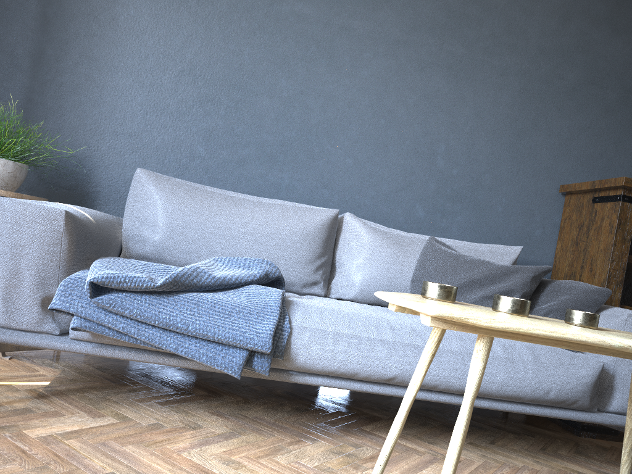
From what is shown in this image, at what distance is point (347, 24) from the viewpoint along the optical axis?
2.62 m

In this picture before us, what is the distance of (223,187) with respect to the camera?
8.30ft

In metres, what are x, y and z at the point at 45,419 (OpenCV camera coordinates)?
(-0.75, 0.48, 1.52)

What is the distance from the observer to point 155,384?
6.72 feet

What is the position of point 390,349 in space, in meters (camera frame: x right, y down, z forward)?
(0.23, 0.33, 1.71)

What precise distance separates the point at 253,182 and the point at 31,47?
1106 millimetres

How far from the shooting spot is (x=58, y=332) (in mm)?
1569

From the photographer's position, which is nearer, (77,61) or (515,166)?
(77,61)

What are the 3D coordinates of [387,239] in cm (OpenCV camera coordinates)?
(30, -3, 230)

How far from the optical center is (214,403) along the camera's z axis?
1.95 metres

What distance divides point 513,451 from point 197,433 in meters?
1.18

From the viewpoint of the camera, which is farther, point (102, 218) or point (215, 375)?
point (215, 375)

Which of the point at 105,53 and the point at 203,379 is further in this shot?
the point at 105,53

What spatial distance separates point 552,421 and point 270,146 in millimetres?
1880

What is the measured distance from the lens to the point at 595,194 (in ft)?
8.62

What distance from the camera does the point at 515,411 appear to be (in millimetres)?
1805

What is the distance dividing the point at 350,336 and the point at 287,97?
4.36 feet

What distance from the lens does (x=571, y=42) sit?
286cm

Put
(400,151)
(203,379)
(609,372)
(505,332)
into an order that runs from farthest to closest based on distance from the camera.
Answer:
(400,151), (203,379), (609,372), (505,332)

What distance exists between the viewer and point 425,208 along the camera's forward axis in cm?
272

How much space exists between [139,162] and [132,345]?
3.75 feet

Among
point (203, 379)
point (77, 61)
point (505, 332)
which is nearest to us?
point (505, 332)

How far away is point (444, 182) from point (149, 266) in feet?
5.17
